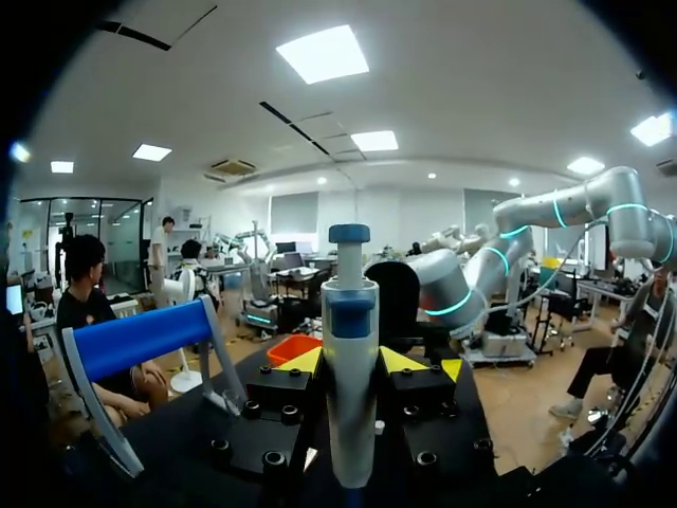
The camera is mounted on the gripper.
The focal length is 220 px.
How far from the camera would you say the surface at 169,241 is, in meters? 3.432 meters
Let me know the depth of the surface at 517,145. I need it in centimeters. 218.8 centimeters
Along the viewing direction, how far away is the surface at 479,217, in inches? 178.2 inches
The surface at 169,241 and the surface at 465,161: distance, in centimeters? 570.9 centimeters
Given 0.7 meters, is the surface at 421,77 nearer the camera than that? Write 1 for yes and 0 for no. 0
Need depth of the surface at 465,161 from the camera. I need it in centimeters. 312.2 centimeters
